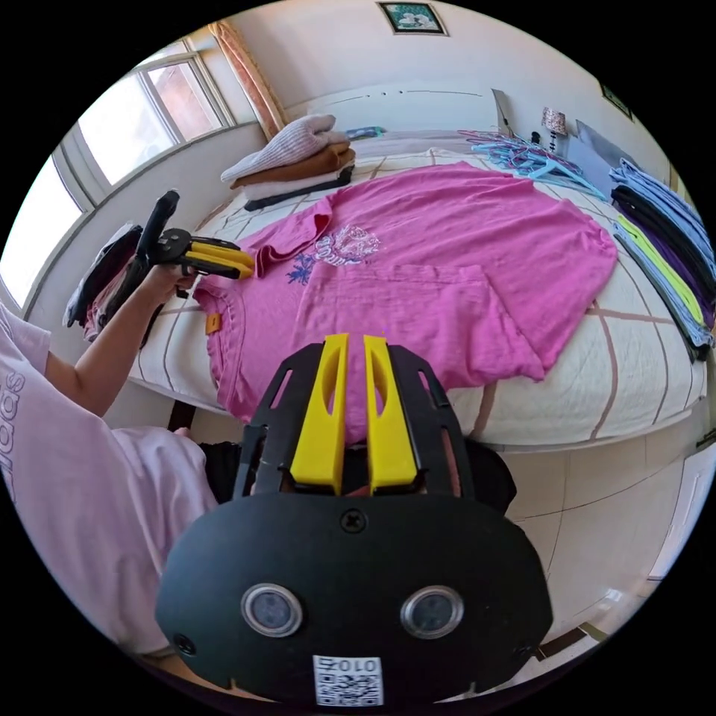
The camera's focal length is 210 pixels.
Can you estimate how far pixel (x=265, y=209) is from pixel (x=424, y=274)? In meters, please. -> Looks like 0.597 m.
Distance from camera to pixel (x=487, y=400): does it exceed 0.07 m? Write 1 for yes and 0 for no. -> 1
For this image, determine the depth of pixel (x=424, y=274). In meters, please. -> Approximately 0.222 m.
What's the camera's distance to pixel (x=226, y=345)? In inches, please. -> The camera is 10.8 in from pixel (x=226, y=345).
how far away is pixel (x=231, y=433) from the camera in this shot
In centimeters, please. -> The depth is 88.4 cm.
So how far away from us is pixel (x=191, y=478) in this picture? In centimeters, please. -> I'd say 22.4 cm.
